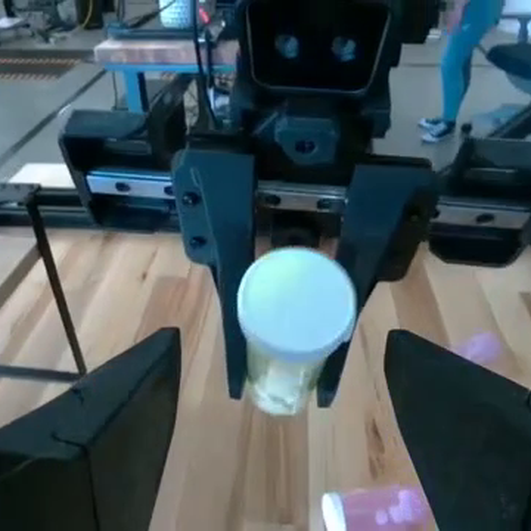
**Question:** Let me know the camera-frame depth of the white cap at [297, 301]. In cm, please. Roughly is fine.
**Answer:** 11 centimetres

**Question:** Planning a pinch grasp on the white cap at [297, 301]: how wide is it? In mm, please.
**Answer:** 26 millimetres

